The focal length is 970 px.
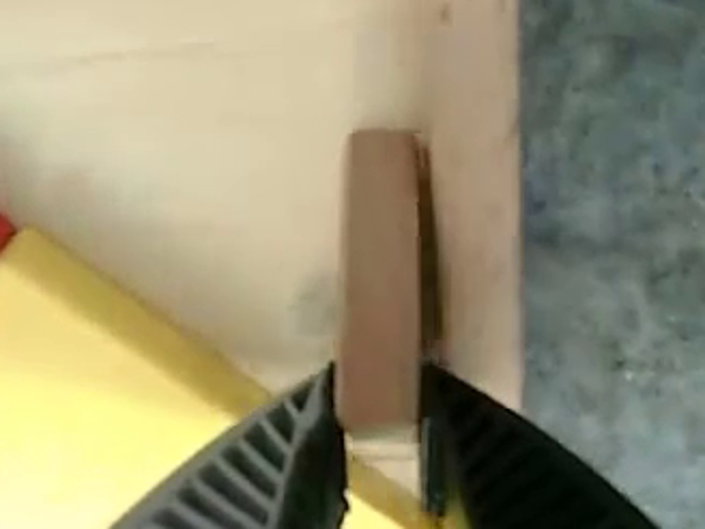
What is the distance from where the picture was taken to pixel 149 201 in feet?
0.405

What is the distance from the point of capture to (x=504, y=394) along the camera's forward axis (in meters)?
0.132

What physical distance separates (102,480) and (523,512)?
0.068 m

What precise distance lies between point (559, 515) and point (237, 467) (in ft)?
0.114

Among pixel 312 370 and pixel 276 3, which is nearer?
pixel 276 3

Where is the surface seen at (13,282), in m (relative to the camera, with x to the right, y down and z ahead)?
(-0.042, 0.002, 0.126)

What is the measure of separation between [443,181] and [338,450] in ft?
0.114

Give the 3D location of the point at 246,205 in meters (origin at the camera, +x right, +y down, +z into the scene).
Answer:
(-0.013, -0.007, 0.123)

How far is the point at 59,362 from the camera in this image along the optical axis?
0.431 feet

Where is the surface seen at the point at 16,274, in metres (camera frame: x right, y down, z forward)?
(-0.041, 0.001, 0.126)

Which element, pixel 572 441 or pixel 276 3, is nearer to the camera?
pixel 276 3

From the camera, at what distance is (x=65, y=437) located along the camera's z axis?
0.137 m

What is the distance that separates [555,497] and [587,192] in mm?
42

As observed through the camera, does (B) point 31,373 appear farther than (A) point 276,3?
Yes

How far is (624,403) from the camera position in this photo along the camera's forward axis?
0.136 meters

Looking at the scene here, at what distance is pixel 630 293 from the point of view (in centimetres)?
12.8

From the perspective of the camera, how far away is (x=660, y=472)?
141 mm

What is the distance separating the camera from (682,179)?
12.0 centimetres

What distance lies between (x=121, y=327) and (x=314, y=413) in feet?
0.109

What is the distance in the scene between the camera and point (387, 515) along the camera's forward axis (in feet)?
0.456
